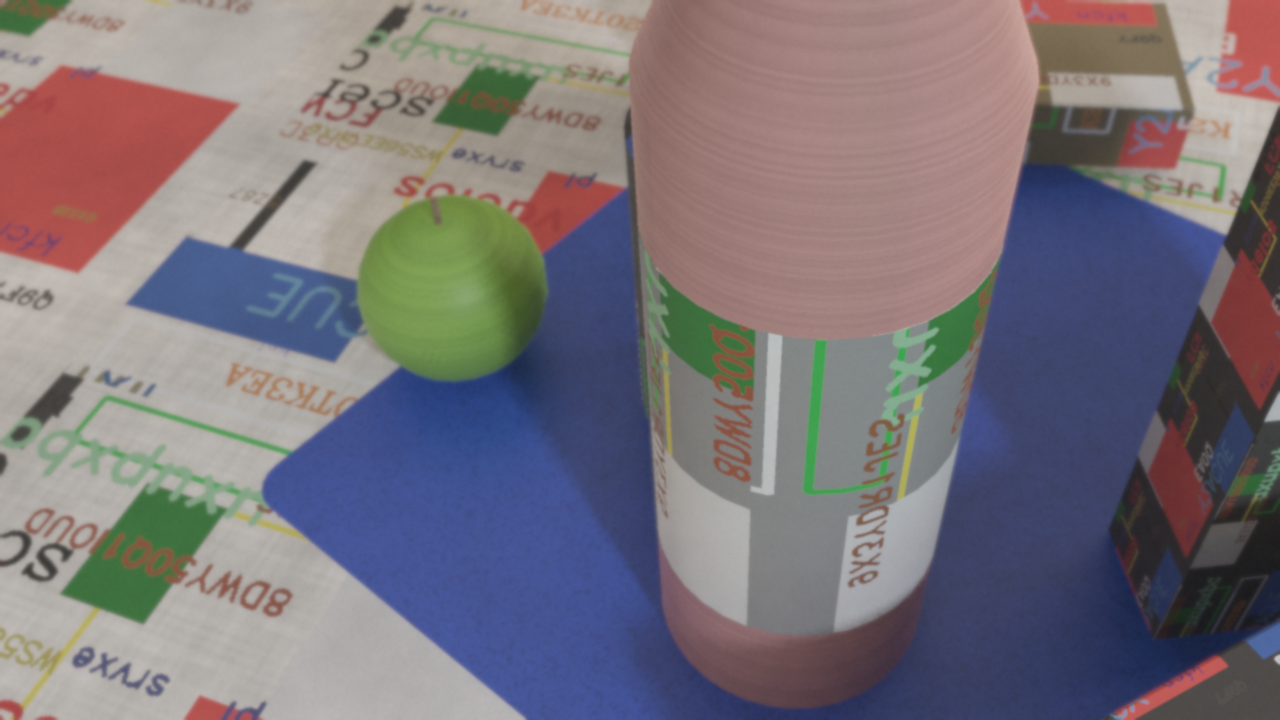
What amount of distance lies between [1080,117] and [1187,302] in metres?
0.084

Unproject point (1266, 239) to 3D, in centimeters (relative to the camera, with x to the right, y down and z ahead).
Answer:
(13.7, -2.6, 27.6)

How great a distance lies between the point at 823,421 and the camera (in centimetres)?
25.6

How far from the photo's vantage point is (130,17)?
23.71 inches

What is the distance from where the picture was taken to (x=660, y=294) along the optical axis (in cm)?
25.7

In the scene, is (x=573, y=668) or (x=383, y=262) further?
(x=383, y=262)

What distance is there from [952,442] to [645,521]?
0.429ft

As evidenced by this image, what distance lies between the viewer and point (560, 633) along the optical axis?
1.208 ft

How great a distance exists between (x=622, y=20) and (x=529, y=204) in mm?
131

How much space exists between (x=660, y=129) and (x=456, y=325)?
0.611ft

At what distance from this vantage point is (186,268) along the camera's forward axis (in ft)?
1.581

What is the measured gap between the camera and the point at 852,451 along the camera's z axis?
10.38 inches

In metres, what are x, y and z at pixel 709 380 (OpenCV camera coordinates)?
(0.014, 0.004, 0.259)

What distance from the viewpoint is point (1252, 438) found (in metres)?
0.290

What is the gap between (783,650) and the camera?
32.6 centimetres

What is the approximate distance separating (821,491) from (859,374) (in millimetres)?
38

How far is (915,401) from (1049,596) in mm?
141

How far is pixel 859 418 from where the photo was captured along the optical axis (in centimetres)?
25.6

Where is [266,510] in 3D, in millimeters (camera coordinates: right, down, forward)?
(-120, 48, 403)

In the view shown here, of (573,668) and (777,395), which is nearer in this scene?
(777,395)

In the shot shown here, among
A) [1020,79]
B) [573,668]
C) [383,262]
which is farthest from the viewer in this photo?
[383,262]

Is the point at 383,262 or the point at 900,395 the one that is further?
the point at 383,262

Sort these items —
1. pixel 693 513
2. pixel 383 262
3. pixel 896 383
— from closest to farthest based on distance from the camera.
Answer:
pixel 896 383
pixel 693 513
pixel 383 262
